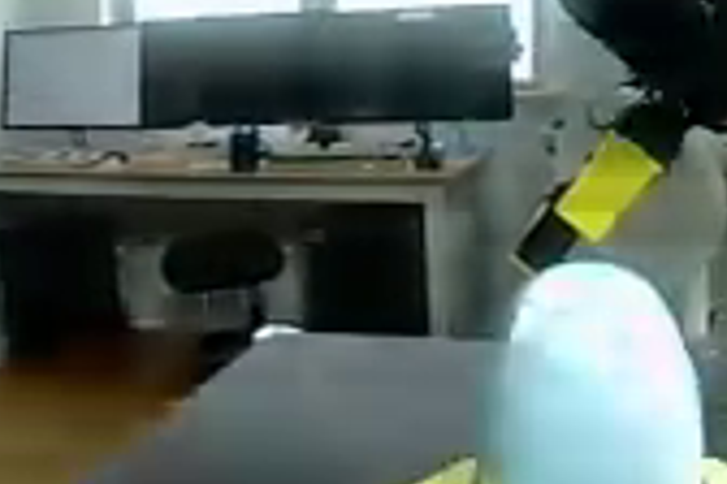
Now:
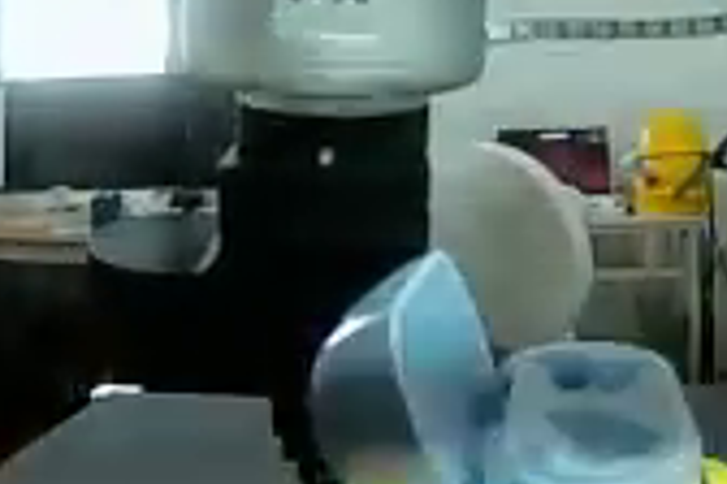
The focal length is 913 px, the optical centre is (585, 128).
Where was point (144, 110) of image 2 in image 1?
[281, 48]
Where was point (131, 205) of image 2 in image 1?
[270, 140]
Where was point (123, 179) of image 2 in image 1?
[261, 114]
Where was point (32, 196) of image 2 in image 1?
[169, 132]
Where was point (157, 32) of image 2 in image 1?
out of view
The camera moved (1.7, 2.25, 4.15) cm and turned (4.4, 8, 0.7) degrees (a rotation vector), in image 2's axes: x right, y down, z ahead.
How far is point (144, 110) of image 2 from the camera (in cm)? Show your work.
Match in image 1: (281, 48)
Lens distortion: too large to triangulate
Depth ~ 239.1 cm
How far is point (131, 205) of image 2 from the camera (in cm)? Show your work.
Match in image 1: (270, 140)
Lens distortion: too large to triangulate
Depth ~ 229.3 cm
